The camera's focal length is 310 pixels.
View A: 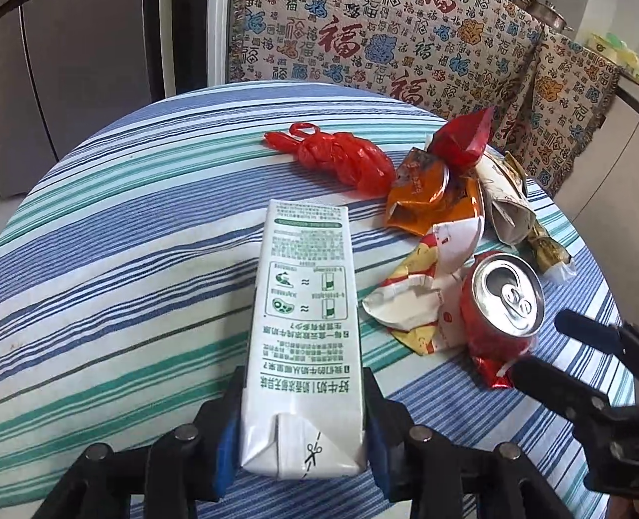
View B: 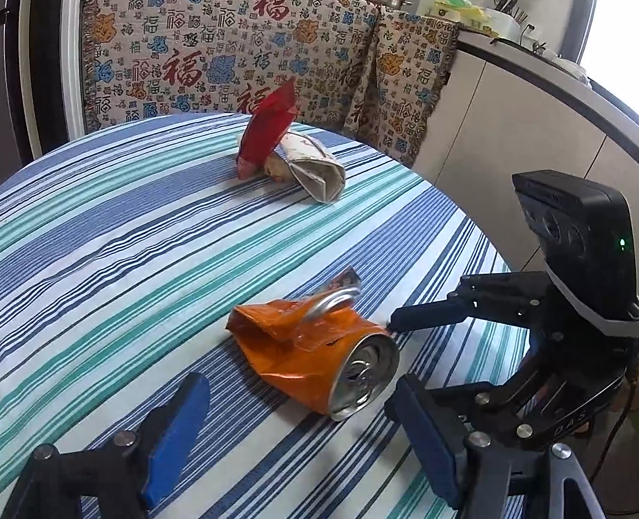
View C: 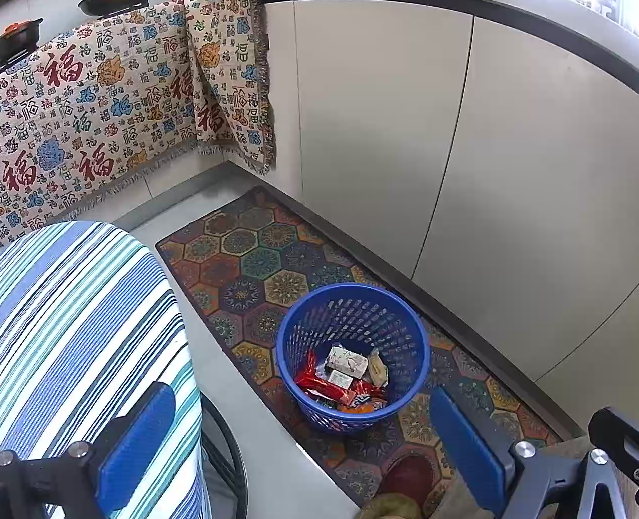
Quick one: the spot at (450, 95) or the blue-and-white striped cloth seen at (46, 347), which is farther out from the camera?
the spot at (450, 95)
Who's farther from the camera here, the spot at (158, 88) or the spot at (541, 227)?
the spot at (158, 88)
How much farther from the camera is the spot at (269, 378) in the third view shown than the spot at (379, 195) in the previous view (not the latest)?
311 millimetres
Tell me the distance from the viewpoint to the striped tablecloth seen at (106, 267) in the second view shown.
189 millimetres
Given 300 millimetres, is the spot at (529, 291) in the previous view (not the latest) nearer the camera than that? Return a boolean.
true
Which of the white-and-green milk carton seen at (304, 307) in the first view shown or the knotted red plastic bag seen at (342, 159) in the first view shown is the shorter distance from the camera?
the white-and-green milk carton
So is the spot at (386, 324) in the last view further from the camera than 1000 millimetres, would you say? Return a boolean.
false
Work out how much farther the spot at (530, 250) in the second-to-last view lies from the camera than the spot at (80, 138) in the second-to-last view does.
390 millimetres
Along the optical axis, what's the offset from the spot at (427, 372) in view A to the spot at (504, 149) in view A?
775 millimetres
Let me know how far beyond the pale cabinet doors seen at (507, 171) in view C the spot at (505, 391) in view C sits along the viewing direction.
213 millimetres
